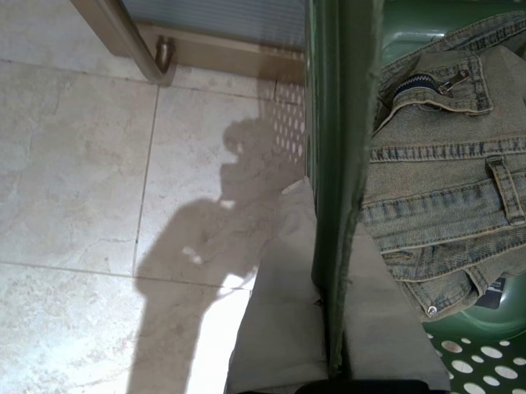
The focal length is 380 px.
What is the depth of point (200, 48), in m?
0.616
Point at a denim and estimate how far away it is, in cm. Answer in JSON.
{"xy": [471, 167], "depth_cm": 29.2}
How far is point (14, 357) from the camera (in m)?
0.653
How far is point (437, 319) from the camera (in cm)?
34.5
